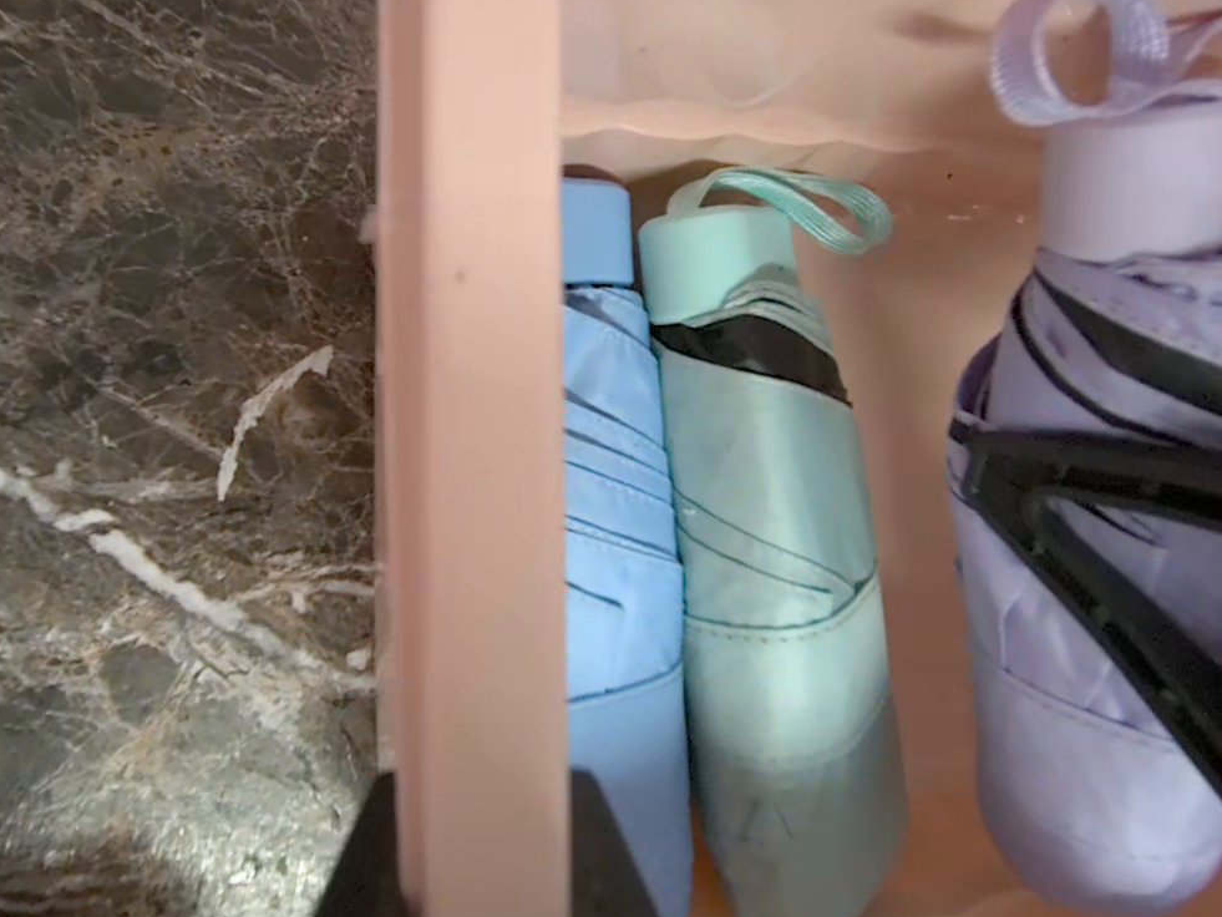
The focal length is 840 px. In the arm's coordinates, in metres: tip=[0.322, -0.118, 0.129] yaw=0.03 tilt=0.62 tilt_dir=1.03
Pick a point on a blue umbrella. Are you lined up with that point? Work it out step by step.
Blue umbrella: pixel (611, 502)
Going straight down, the gripper lands at: (315, 583)
Gap right in the image ≈ 0.050 m
Gap up in the image ≈ 0.024 m
Image right, in the arm's axes = (cos(yaw), sin(yaw)) = (cos(0.03), sin(0.03)) = (1.000, 0.030)
Image up, in the arm's axes = (-sin(yaw), cos(yaw)) = (-0.030, 1.000)
Move = gap right × image right + gap up × image up = 0.050 × (1.000, 0.030) + 0.024 × (-0.030, 1.000) = (0.049, 0.026) m
New position = tip + move = (0.322, -0.118) + (0.049, 0.026) = (0.371, -0.092) m
Length of the move = √(0.049² + 0.026²) = 0.055 m
Lined up (within 0.02 m)? 0.055 ≥ 0.02, so no
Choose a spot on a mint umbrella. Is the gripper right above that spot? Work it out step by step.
Mint umbrella: pixel (766, 527)
Going straight down, the gripper lands at: (315, 583)
Gap right in the image ≈ 0.083 m
Gap up in the image ≈ 0.018 m
Image right, in the arm's axes = (cos(yaw), sin(yaw)) = (cos(0.03), sin(0.03)) = (1.000, 0.030)
Image up, in the arm's axes = (-sin(yaw), cos(yaw)) = (-0.030, 1.000)
Move = gap right × image right + gap up × image up = 0.083 × (1.000, 0.030) + 0.018 × (-0.030, 1.000) = (0.082, 0.020) m
New position = tip + move = (0.322, -0.118) + (0.082, 0.020) = (0.404, -0.098) m
Length of the move = √(0.082² + 0.020²) = 0.084 m
Lined up (within 0.02 m)? 0.084 ≥ 0.02, so no
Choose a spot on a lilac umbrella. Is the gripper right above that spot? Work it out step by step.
Lilac umbrella: pixel (1053, 764)
Going straight down, the gripper lands at: (315, 583)
Gap right in the image ≈ 0.116 m
Gap up in the image ≈ -0.019 m
Image right, in the arm's axes = (cos(yaw), sin(yaw)) = (cos(0.03), sin(0.03)) = (1.000, 0.030)
Image up, in the arm's axes = (-sin(yaw), cos(yaw)) = (-0.030, 1.000)
Move = gap right × image right + gap up × image up = 0.116 × (1.000, 0.030) + (-0.019) × (-0.030, 1.000) = (0.117, -0.016) m
New position = tip + move = (0.322, -0.118) + (0.117, -0.016) = (0.439, -0.134) m
Length of the move = √(0.117² + (-0.016)²) = 0.118 m
Lined up (within 0.02 m)? 0.118 ≥ 0.02, so no
